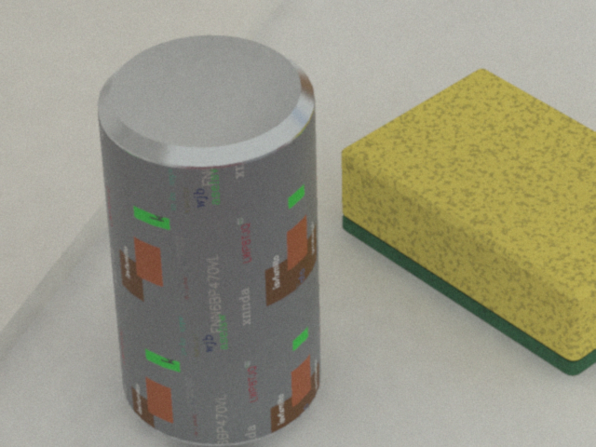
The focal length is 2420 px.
Measured in 3D, the distance from the can at (213, 237) to the sponge at (487, 210) is 13.0 cm.
distance from the surface at (255, 260) to the surface at (19, 441) is roughly 11.3 cm
Seen from the camera, the can at (213, 237) lies at a depth of 72.6 cm.
The actual distance between the surface at (119, 277) and the surface at (393, 155) is close to 13.0 cm.
